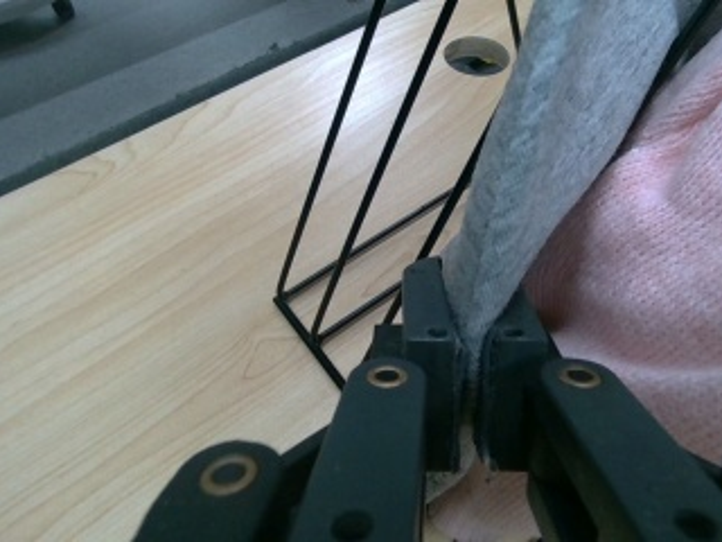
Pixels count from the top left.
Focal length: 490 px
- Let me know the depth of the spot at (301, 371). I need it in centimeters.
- 23.0 centimeters
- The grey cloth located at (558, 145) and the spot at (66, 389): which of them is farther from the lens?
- the spot at (66, 389)
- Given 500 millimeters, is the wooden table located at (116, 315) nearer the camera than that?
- yes
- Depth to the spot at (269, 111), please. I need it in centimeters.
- 33.4 centimeters
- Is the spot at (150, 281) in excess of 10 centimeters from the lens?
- yes
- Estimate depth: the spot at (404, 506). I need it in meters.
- 0.049 meters
